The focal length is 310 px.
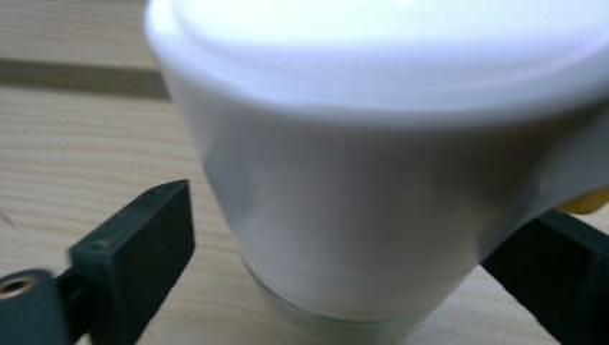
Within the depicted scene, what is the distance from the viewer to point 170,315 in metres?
0.169

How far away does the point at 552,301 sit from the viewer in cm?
7.3

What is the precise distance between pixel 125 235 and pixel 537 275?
96 millimetres

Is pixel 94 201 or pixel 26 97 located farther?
pixel 26 97

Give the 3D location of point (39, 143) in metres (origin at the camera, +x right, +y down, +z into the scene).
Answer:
(-0.219, -0.024, 0.256)

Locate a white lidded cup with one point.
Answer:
(359, 180)

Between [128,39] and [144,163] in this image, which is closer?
[144,163]

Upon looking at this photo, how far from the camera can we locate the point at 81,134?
0.260 metres

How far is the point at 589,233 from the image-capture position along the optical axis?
6.9 cm

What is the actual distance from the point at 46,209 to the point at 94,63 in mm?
186

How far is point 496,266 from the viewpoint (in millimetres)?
88

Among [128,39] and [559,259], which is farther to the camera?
[128,39]

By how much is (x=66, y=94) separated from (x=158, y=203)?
303mm

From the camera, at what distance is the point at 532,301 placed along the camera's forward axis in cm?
7.8

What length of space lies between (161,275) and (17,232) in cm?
20.0

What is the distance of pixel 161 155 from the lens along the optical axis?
24.1cm

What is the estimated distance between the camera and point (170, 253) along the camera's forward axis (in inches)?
3.15

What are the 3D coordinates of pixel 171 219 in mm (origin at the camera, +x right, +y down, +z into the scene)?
(-34, 12, 80)
